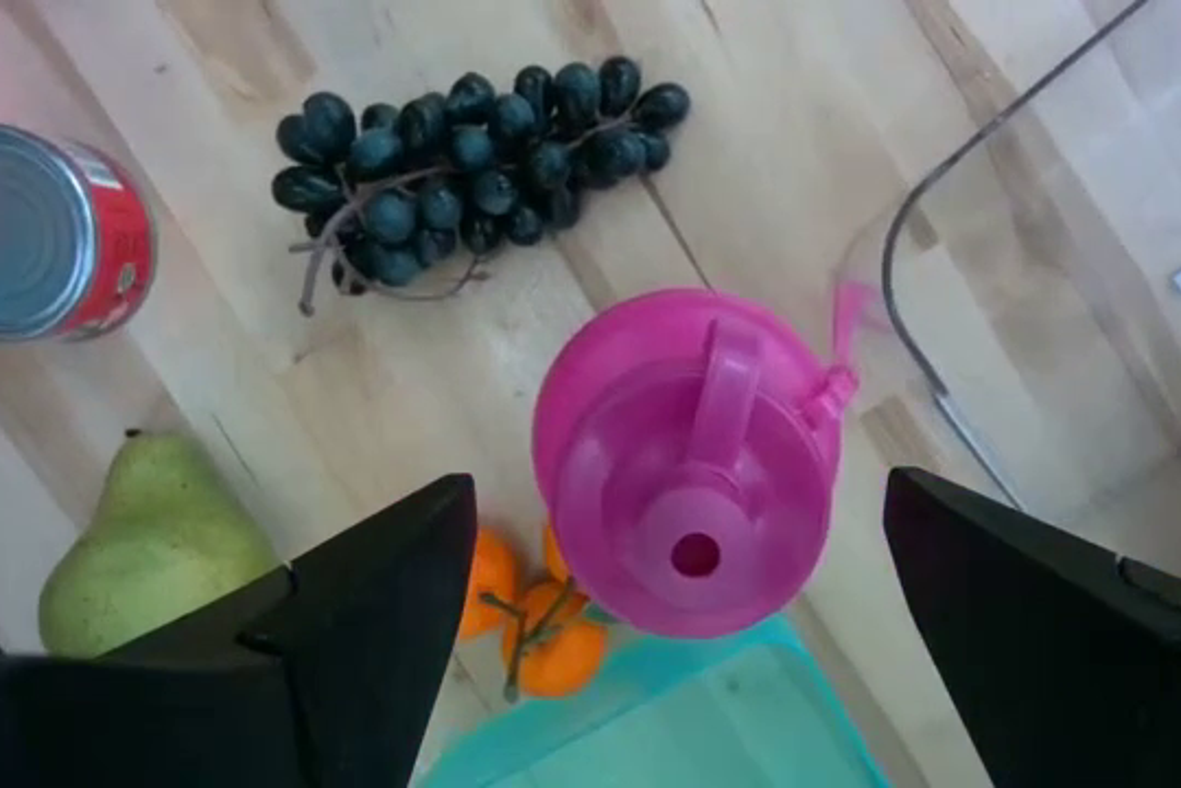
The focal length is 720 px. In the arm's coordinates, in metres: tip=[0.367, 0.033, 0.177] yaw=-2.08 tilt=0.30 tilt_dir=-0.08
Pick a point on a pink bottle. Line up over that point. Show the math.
Pink bottle: pixel (690, 467)
Going straight down, the gripper lands at: (701, 512)
Error right in the picture ≈ -0.002 m
Error up in the picture ≈ 0.007 m
Picture right, in the arm's axes = (cos(yaw), sin(yaw)) = (cos(-2.08), sin(-2.08)) = (-0.487, -0.873)
Picture up, in the arm's axes = (-sin(yaw), cos(yaw)) = (0.873, -0.487)
Move = error right × picture right + error up × picture up = -0.002 × (-0.487, -0.873) + 0.007 × (0.873, -0.487) = (0.007, -0.002) m
Goal = tip + move = (0.367, 0.033) + (0.007, -0.002) = (0.374, 0.031) m
Distance to move = √(0.007² + (-0.002)²) = 0.007 m
Lined up to begin with (within 0.02 m)? 0.007 < 0.02, so yes
